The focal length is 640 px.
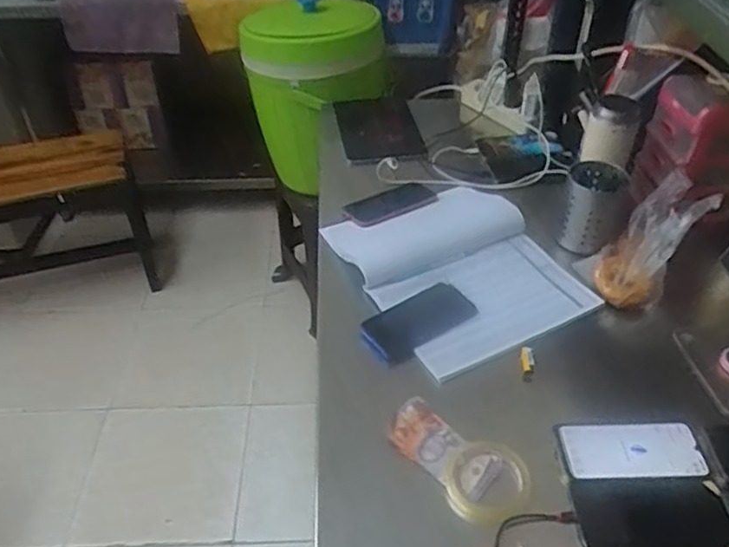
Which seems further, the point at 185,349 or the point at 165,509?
the point at 185,349

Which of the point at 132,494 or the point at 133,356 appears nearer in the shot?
the point at 132,494

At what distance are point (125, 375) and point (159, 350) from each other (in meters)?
0.115

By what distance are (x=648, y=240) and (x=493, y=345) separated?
0.270m

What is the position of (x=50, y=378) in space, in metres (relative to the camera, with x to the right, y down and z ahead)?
(-0.859, 0.287, 1.751)

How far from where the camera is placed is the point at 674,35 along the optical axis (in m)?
1.038

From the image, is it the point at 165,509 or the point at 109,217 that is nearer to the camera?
the point at 165,509

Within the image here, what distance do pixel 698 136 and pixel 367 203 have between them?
1.767 ft

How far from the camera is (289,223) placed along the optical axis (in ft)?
6.263

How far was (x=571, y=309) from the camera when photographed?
94.0 cm

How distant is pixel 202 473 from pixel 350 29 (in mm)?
1067

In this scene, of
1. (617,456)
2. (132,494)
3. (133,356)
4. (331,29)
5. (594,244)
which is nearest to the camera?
(617,456)

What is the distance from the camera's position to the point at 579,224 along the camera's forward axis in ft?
3.360

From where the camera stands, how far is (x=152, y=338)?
6.039ft

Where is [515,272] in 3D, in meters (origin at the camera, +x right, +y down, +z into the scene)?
(0.237, -0.001, 1.007)

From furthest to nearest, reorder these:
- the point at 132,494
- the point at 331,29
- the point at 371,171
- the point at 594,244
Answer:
the point at 132,494, the point at 331,29, the point at 371,171, the point at 594,244

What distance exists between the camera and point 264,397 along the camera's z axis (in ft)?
5.791

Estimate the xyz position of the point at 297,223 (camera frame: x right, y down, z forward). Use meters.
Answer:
(-0.197, -0.148, 1.889)

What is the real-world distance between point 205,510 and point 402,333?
839mm

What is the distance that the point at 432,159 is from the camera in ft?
4.167

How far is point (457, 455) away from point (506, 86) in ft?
2.821

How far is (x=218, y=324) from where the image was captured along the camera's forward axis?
186.9 cm

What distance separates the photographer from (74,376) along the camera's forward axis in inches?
69.81
